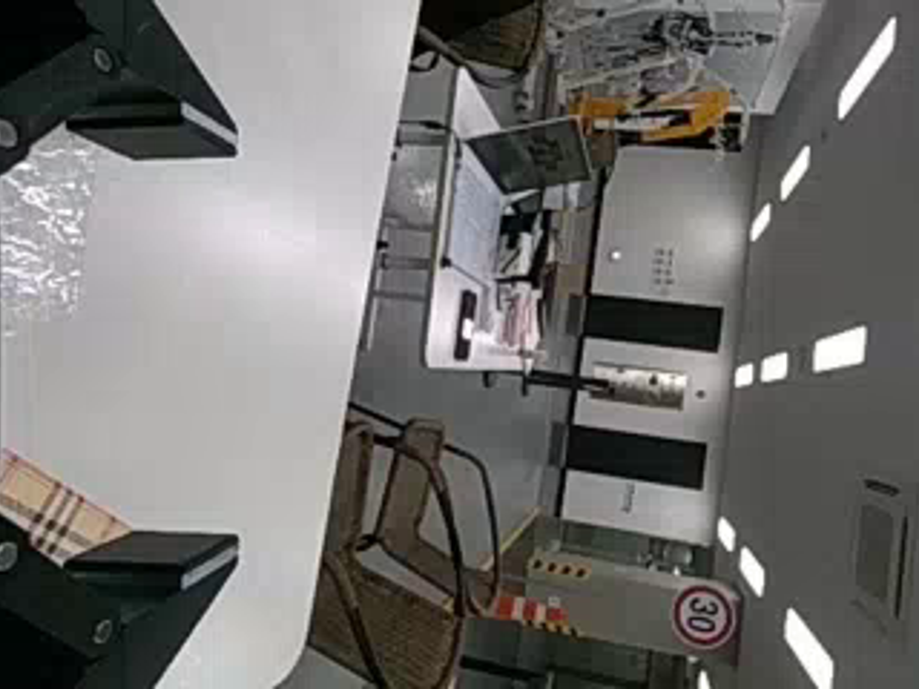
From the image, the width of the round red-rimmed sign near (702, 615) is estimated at 44.6 centimeters.
